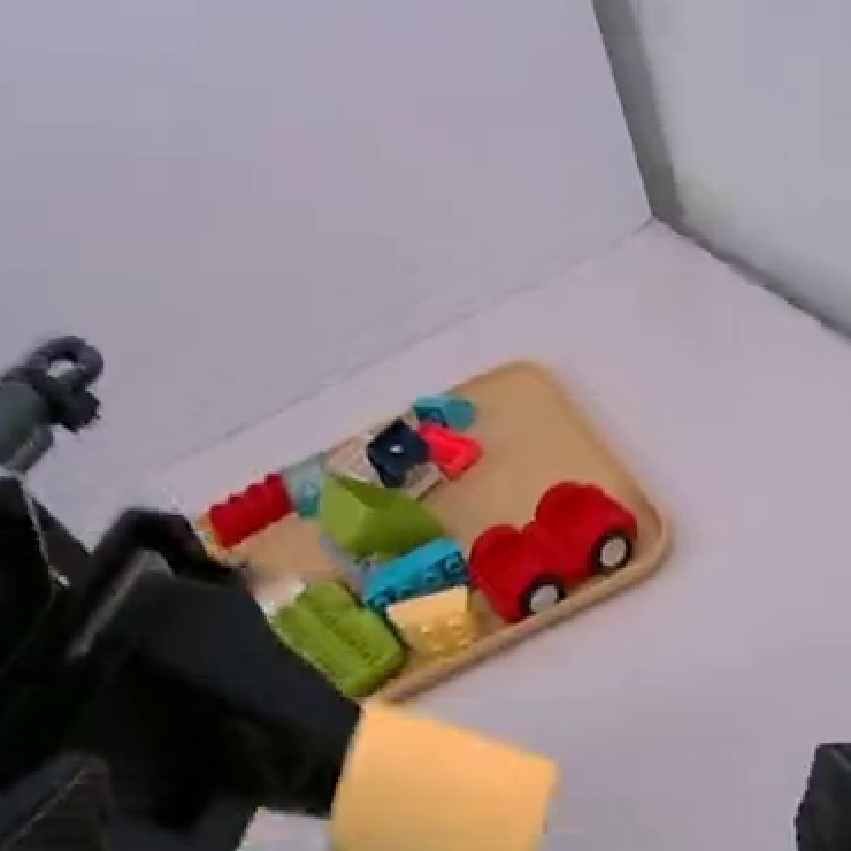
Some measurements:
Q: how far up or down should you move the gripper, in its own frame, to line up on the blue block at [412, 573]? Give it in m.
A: 0.215 down
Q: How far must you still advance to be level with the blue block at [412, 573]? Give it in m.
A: 0.380
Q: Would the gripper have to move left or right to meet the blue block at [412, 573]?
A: left
